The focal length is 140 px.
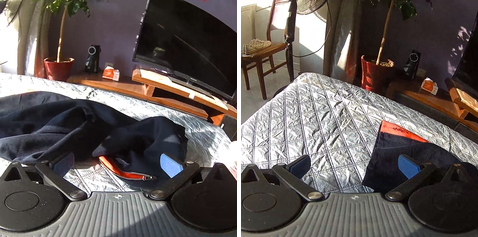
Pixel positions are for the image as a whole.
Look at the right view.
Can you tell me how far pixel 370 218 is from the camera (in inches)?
1.77

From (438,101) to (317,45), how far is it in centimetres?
102.0

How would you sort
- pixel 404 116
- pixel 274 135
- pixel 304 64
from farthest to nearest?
1. pixel 304 64
2. pixel 404 116
3. pixel 274 135

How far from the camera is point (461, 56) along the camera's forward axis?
891 mm

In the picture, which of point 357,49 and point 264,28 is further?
point 264,28

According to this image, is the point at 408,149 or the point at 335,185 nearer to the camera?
the point at 335,185

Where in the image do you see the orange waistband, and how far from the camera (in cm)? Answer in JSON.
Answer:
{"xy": [397, 130], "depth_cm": 40.0}

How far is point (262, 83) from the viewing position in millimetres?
872

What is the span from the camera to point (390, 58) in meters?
1.150

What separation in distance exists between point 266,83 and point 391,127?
1364 mm

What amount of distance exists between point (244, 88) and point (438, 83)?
2008 mm

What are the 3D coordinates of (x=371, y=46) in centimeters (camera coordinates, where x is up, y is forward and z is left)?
(63.3, 108.1, -11.4)

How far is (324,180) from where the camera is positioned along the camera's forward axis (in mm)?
266

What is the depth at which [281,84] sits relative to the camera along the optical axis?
116.5 centimetres

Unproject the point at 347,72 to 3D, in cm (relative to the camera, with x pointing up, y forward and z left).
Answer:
(37.9, 106.2, 9.4)

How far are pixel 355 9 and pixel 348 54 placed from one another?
1.203 feet

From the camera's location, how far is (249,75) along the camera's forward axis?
1.229 m

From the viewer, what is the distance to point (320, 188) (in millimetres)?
251
